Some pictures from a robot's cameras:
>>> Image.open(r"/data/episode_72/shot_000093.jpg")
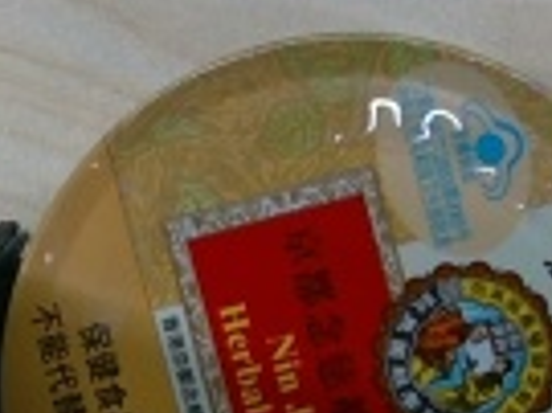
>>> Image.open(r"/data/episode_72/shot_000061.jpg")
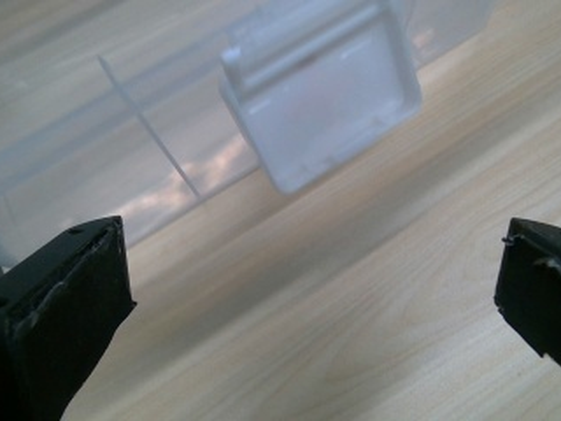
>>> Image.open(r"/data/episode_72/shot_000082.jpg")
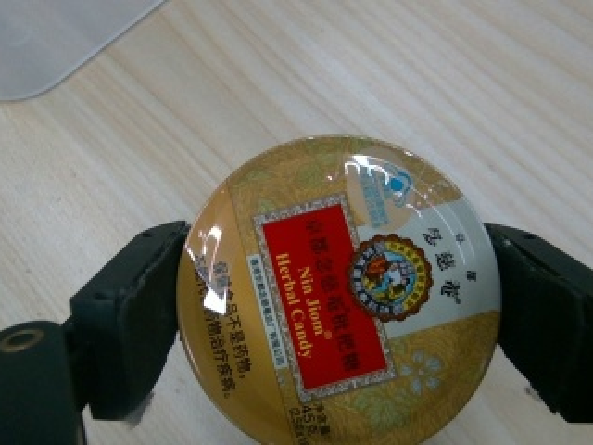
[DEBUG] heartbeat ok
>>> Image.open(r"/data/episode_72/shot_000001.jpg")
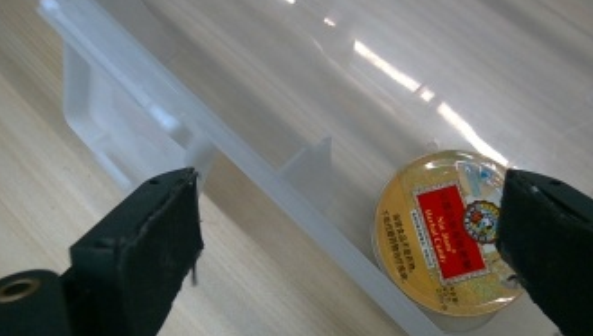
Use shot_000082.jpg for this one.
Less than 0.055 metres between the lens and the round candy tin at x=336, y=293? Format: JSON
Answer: {"estimate": false}
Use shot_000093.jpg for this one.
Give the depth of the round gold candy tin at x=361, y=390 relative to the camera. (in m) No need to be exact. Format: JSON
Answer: {"estimate_m": 0.08}
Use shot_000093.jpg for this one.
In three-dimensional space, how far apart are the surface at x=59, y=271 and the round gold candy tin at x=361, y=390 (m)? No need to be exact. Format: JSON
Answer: {"estimate_m": 0.03}
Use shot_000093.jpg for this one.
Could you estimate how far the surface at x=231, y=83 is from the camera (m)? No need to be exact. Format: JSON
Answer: {"estimate_m": 0.08}
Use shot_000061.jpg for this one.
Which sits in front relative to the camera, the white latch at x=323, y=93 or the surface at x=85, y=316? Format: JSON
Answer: {"estimate": "surface at x=85, y=316"}
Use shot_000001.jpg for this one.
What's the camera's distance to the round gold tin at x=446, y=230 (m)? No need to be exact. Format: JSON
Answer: {"estimate_m": 0.16}
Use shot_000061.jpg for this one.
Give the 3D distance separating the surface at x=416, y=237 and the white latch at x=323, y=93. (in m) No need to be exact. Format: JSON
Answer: {"estimate_m": 0.09}
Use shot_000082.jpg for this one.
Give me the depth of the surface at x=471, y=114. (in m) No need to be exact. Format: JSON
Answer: {"estimate_m": 0.15}
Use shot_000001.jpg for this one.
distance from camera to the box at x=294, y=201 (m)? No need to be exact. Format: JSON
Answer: {"estimate_m": 0.20}
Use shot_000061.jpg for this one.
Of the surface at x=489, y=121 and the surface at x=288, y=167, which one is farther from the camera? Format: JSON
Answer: {"estimate": "surface at x=489, y=121"}
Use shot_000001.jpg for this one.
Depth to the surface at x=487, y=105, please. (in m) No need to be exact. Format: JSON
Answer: {"estimate_m": 0.20}
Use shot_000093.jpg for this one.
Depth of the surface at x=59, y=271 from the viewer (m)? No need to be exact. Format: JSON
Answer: {"estimate_m": 0.08}
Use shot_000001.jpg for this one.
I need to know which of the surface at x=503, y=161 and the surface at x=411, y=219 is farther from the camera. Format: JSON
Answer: {"estimate": "surface at x=503, y=161"}
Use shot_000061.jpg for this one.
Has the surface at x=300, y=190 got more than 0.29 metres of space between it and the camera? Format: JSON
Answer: {"estimate": false}
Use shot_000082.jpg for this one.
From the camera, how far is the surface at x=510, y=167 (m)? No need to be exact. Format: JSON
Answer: {"estimate_m": 0.15}
